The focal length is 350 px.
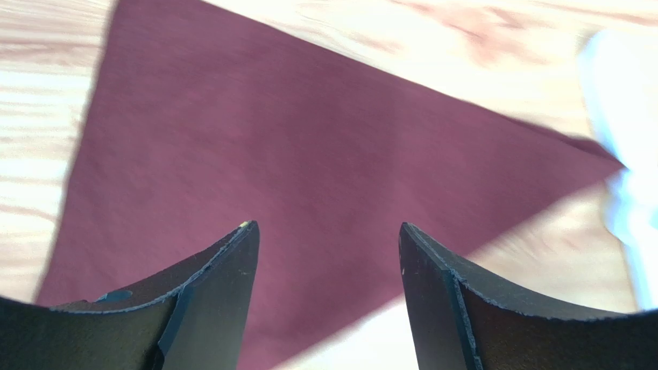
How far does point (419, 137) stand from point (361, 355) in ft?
0.711

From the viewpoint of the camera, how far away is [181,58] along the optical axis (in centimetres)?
27.8

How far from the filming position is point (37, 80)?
0.864ft

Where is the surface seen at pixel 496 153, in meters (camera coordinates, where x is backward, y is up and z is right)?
(-0.335, 0.031, 0.162)

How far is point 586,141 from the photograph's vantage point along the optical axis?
1.139ft

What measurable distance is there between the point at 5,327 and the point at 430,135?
1.041 ft

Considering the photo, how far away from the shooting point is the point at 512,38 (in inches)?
12.70

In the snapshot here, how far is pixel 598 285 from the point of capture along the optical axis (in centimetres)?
37.6

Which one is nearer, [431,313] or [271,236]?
[431,313]

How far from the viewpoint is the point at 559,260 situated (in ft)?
1.190

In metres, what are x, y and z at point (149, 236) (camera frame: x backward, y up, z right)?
(-0.291, -0.043, -0.150)

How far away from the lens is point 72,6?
0.856ft

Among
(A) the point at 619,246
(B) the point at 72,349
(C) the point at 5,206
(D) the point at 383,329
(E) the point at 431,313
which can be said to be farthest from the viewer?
(A) the point at 619,246

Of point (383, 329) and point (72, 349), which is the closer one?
point (72, 349)

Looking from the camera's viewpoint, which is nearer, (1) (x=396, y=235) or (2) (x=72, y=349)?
(2) (x=72, y=349)

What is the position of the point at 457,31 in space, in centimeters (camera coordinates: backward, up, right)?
(-31.3, 13.8, 11.5)

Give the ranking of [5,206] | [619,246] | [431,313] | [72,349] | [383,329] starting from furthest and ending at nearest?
[619,246] > [383,329] > [5,206] > [431,313] > [72,349]

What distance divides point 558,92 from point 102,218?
1.409 feet

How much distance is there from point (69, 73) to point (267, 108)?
0.499 feet

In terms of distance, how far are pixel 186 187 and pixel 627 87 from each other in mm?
414

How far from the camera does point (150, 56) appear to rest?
0.900 feet

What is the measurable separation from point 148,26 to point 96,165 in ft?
0.385

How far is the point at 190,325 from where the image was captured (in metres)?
0.077
